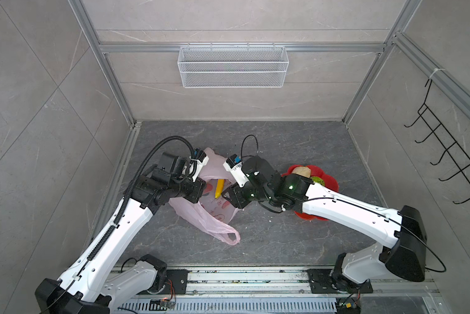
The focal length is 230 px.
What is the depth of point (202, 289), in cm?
74.2
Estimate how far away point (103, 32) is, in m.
0.904
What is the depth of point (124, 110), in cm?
118.4
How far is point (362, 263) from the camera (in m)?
0.562
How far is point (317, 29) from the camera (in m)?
0.879
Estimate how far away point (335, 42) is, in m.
0.922
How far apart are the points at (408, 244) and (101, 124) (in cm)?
109.6
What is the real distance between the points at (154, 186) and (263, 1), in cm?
73.0
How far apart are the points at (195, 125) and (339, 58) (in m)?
0.765
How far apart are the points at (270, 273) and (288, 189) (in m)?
0.426
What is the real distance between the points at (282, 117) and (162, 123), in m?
0.666
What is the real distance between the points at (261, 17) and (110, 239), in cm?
86.4
